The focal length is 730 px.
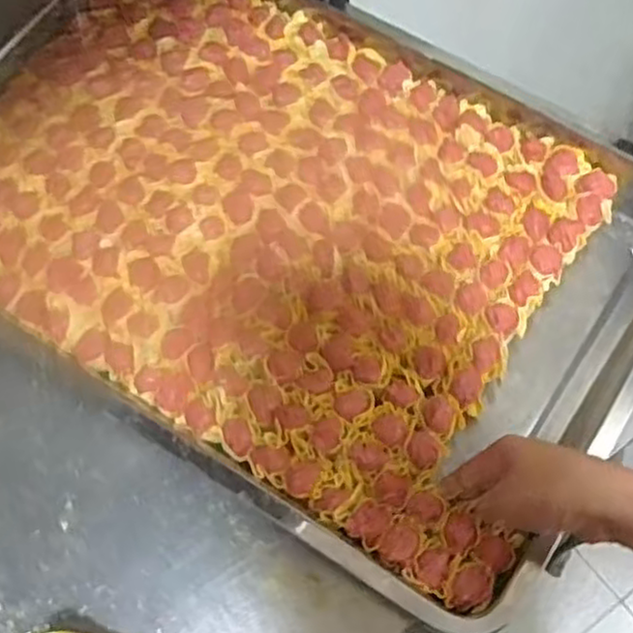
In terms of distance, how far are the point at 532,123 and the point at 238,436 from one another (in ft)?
1.132

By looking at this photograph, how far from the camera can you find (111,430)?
1.817 ft

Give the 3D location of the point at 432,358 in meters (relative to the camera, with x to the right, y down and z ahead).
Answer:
(0.084, 0.031, 0.524)

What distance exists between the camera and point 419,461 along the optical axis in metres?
0.485

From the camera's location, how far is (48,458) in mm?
548

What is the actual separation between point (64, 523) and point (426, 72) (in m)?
0.458

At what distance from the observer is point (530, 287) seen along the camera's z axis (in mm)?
542

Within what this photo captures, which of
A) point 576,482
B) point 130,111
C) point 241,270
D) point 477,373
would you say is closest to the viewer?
point 576,482

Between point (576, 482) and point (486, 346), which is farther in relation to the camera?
point (486, 346)

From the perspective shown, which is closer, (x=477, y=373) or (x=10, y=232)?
(x=477, y=373)

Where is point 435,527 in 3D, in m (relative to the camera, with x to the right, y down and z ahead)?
(0.078, 0.139, 0.464)

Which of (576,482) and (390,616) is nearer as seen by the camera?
(576,482)

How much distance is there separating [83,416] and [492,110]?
405mm

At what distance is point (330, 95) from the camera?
24.90 inches

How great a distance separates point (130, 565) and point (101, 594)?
27mm

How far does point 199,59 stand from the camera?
65.9cm

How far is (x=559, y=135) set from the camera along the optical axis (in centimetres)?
59.3

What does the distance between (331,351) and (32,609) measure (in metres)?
0.276

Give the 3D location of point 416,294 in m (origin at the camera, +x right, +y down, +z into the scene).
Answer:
(0.075, -0.015, 0.547)

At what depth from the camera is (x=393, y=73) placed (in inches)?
25.00

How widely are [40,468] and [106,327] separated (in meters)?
0.115

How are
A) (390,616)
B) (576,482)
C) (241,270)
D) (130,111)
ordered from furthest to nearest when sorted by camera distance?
(130,111) > (241,270) > (390,616) > (576,482)

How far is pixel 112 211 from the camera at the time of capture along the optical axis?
0.608 meters
